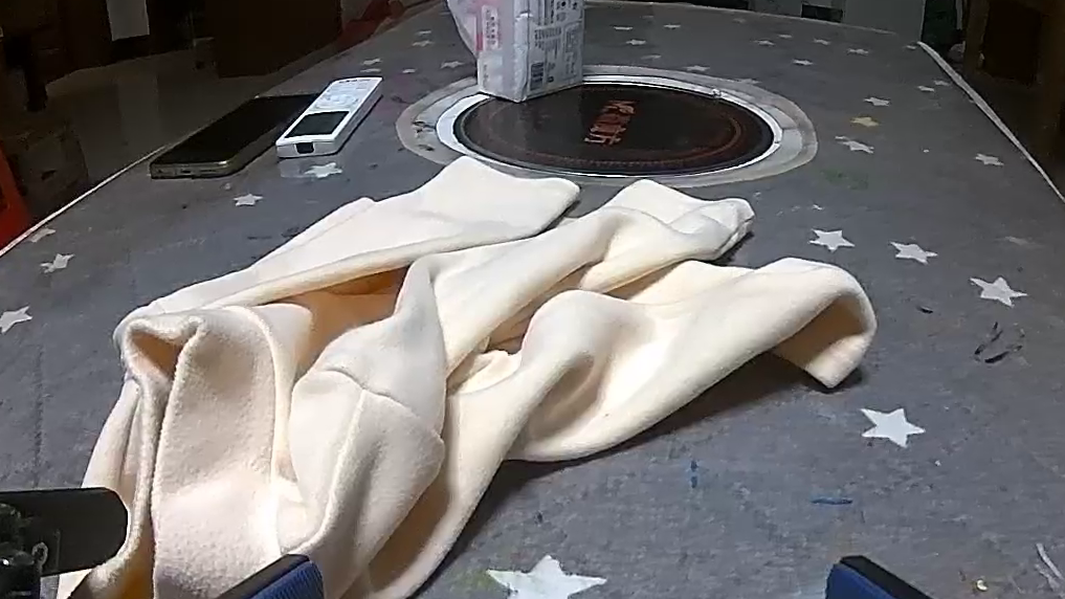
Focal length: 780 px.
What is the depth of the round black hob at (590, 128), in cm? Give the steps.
Physical span ≈ 23.9 cm
Edge pixels: (453, 126), (776, 133)
Span in the image = √((776 − 453)² + (133 − 126)²) = 323 px
Depth = focal length × physical span / span in the image = 780 × 23.9 / 323 = 57.7 cm
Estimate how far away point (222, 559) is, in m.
0.162
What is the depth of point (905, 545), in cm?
22.3
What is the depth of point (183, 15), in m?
3.855
